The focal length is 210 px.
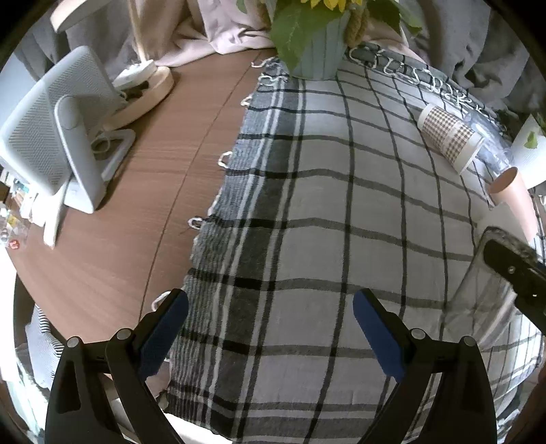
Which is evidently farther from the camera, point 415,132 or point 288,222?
point 415,132

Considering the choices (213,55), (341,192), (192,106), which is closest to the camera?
(341,192)

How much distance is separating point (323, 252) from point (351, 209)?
51mm

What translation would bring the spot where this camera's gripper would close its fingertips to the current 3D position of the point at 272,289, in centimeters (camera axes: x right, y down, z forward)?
(0.2, 1.1, 3.3)

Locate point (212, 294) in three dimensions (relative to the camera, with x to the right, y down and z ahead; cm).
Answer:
(-4.8, 5.2, 16.4)

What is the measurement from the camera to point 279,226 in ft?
0.594

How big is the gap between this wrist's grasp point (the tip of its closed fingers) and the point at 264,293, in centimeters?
3.5

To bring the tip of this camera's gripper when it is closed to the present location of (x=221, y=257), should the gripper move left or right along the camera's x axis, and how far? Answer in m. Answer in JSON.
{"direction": "left", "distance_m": 0.041}

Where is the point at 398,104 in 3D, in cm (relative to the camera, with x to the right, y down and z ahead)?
(20.9, -20.9, 24.9)

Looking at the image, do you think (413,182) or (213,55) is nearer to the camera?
(413,182)

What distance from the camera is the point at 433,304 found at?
14.8cm

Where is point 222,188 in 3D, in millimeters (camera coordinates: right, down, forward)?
(-47, -43, 200)

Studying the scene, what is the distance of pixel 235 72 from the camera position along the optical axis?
29.5cm

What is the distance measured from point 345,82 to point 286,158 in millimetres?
210

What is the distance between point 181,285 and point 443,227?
0.277 meters

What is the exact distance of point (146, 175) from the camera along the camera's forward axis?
0.717ft

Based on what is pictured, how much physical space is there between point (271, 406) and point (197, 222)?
178mm

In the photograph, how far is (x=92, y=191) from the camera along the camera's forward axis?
17.5 centimetres

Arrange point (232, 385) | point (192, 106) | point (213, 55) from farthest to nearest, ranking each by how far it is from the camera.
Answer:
point (213, 55)
point (192, 106)
point (232, 385)

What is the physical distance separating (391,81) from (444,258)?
0.344 meters

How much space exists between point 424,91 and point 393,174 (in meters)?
0.301

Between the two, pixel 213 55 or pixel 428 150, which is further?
pixel 213 55

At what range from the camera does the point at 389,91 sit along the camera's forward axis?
261 millimetres

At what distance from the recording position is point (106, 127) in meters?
0.246

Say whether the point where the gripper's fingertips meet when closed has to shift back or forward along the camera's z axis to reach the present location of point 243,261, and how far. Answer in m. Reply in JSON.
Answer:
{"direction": "forward", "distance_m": 0.041}

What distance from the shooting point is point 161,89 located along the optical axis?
26.0 cm

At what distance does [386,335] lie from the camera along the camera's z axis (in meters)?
0.067
